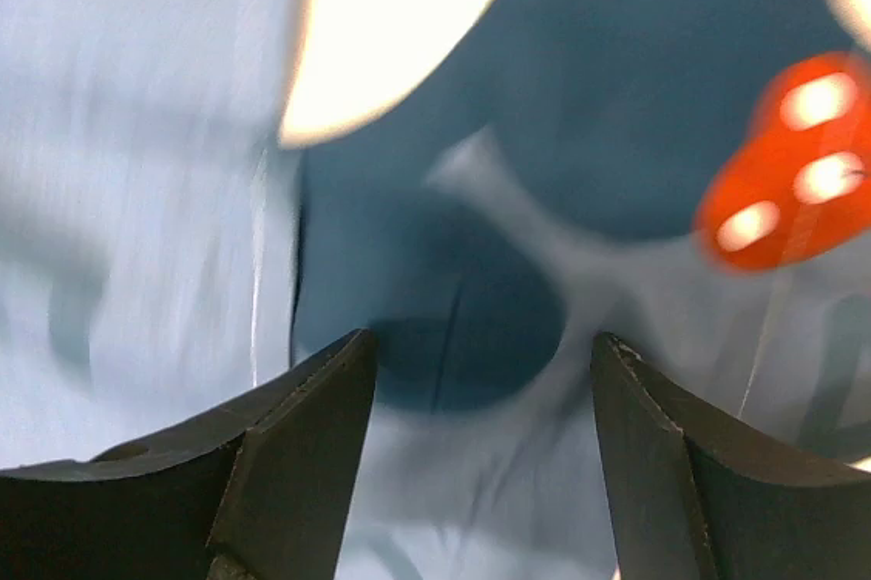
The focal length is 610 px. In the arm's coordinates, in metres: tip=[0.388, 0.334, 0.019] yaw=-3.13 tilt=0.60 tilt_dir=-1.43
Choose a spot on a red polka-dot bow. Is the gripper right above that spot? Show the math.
Red polka-dot bow: pixel (839, 196)
Where the gripper would land: (481, 346)
Error right in the picture ≈ 0.078 m
Error up in the picture ≈ 0.038 m
Picture right, in the arm's axes = (cos(yaw), sin(yaw)) = (cos(-3.13), sin(-3.13)) = (-1.000, -0.012)
Picture up, in the arm's axes = (-sin(yaw), cos(yaw)) = (0.012, -1.000)
Move = error right × picture right + error up × picture up = 0.078 × (-1.000, -0.012) + 0.038 × (0.012, -1.000) = (-0.078, -0.039) m
Goal = tip + move = (0.388, 0.334) + (-0.078, -0.039) = (0.310, 0.295) m
Length of the move = √((-0.078)² + (-0.039)²) = 0.087 m
Lined up (within 0.02 m)? 0.087 ≥ 0.02, so no
